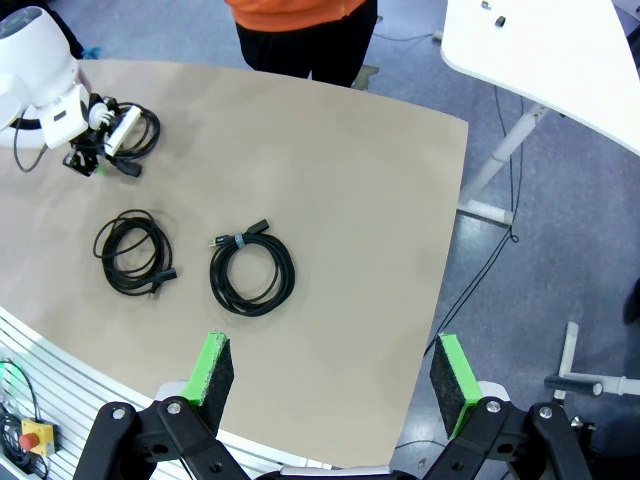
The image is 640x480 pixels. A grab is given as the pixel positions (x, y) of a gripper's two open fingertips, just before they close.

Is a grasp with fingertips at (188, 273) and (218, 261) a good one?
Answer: No

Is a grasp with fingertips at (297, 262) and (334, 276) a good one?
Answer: No

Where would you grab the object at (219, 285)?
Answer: [[204, 295], [243, 278]]

